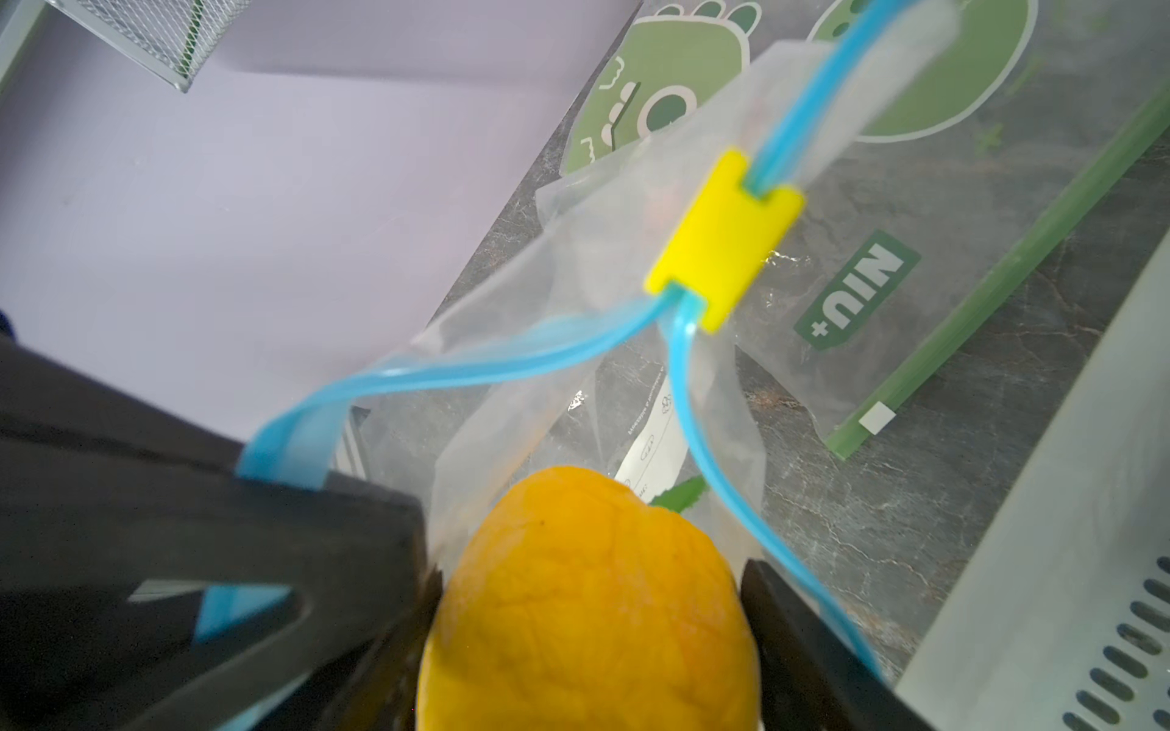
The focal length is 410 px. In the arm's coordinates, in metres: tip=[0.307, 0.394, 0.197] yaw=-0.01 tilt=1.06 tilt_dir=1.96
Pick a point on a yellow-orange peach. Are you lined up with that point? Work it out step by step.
Yellow-orange peach: at (581, 639)
Spot straight below the gripper: (590, 589)
Gap right in the picture ≈ 0.014 m, ignoring height (the point only appears left of the landing spot because of the viewpoint)
Gap up in the picture ≈ -0.007 m
Picture right, in the arm's axes = (cos(yaw), sin(yaw)) = (cos(-0.01), sin(-0.01)) = (1.000, -0.010)
Picture up, in the arm's axes = (-sin(yaw), cos(yaw)) = (0.010, 1.000)
Move = gap right * picture right + gap up * picture up = 0.014 * (1.000, -0.010) + (-0.007) * (0.010, 1.000) = (0.014, -0.007) m
Target = tip + move = (0.307, 0.394) + (0.014, -0.007) = (0.321, 0.387) m
Length of the move = sqrt(0.014^2 + (-0.007)^2) = 0.016 m
Lined up (within 0.02 m)? 0.016 < 0.02, so yes
